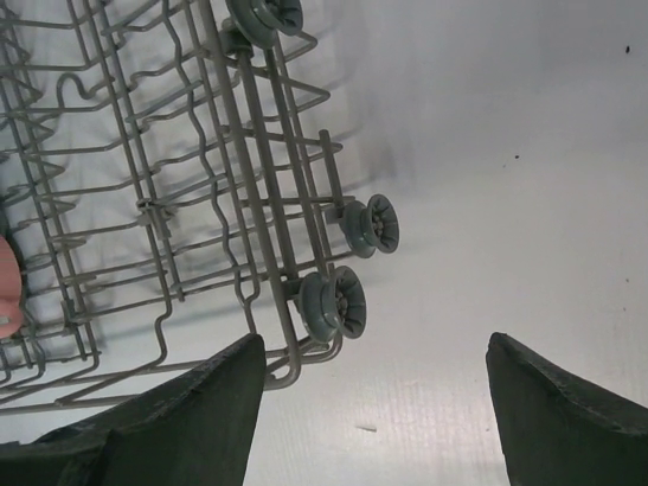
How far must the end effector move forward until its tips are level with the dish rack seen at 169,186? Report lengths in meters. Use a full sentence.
Measured along the approach axis, the fingertips are short of the dish rack seen at 169,186 by 0.174 meters.

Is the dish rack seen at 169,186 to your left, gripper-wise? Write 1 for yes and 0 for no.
1

